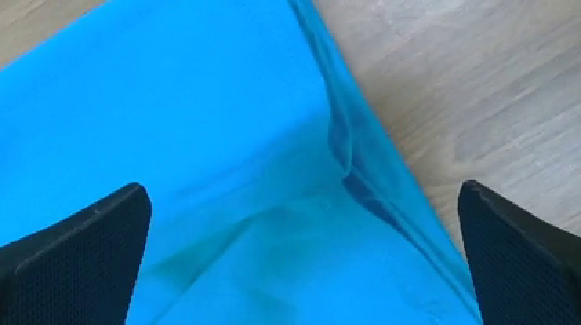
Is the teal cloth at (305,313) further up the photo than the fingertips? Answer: no
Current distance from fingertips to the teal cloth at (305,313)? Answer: 10.5 cm
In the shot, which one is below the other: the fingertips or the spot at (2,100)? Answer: the fingertips
